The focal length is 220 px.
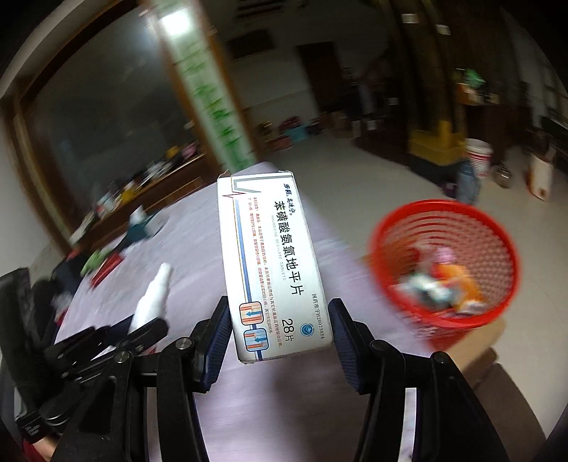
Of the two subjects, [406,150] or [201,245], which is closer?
[201,245]

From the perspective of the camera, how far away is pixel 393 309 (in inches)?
7.61

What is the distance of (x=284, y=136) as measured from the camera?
3.85 metres

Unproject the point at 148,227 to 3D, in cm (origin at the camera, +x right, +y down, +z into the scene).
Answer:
(-40.9, -5.5, 58.8)

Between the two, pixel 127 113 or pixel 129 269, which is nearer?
pixel 129 269

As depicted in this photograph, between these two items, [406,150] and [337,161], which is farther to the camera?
[337,161]

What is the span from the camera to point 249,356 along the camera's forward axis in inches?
3.46

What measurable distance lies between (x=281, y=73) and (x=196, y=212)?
14.371ft

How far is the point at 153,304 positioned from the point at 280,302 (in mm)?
119

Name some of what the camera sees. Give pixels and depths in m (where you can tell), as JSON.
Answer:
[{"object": "red mesh basket", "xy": [444, 263]}, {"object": "teal tissue box", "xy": [140, 227], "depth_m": 0.592}, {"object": "white medicine box", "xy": [273, 263], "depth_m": 0.100}, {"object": "white bucket", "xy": [478, 160]}]

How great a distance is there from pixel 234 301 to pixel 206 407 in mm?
176

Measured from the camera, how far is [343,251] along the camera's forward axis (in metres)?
0.28

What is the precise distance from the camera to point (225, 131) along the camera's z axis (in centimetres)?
115.2

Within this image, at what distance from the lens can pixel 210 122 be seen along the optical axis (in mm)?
1095

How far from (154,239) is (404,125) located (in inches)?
108.95

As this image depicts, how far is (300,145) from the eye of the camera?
3631 mm

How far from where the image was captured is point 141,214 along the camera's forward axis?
1.940ft

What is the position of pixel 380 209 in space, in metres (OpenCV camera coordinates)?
(0.775, -0.278, 1.544)
